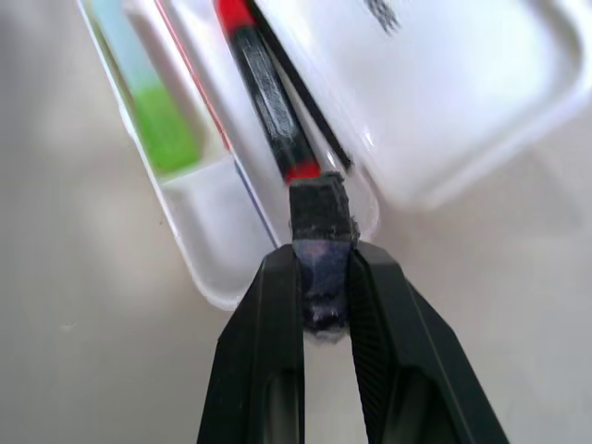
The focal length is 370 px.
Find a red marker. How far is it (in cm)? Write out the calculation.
Pixel: (294, 156)
Edges: (250, 95), (280, 82)
Size in the image = √((280 − 250)² + (95 − 82)²) = 33 px
True size ≈ 1.6 cm
Depth = focal length × true size / size in the image = 370 × 1.6 / 33 = 17.9 cm
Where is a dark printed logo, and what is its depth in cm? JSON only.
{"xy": [389, 18], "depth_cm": 14.4}
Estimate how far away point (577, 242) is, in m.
0.17
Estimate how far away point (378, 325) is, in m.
0.07
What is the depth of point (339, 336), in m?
0.09
